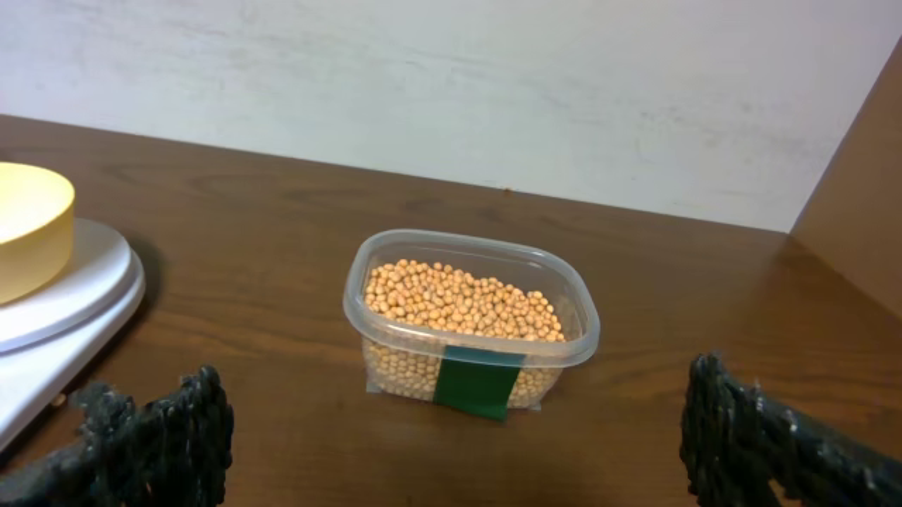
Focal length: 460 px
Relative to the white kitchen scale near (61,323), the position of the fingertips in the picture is lower.
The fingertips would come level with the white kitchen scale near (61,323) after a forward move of 14.8 cm.
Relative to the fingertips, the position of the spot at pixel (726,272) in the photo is higher.
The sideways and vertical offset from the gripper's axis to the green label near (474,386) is 1.6 cm to the right and 11.8 cm down.
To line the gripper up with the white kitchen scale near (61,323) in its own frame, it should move 22.5 cm to the left and 7.6 cm down.
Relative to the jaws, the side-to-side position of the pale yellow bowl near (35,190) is 26.9 cm to the left.
